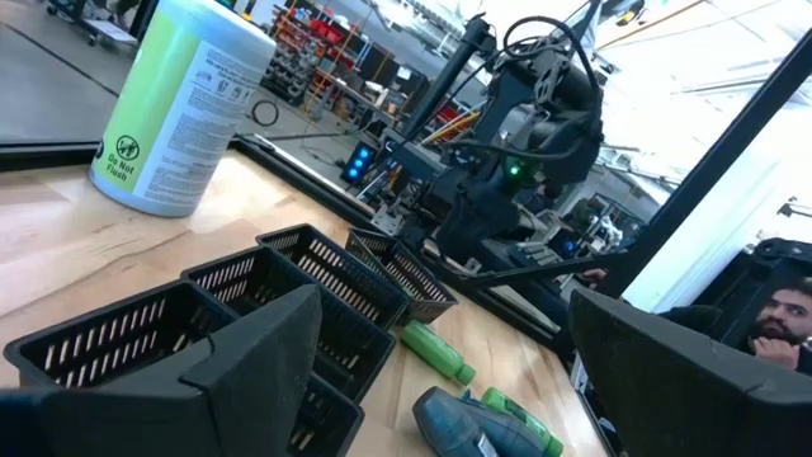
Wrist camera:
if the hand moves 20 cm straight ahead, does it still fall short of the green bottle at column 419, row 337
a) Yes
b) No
a
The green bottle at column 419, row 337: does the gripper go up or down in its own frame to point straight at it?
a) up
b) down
b
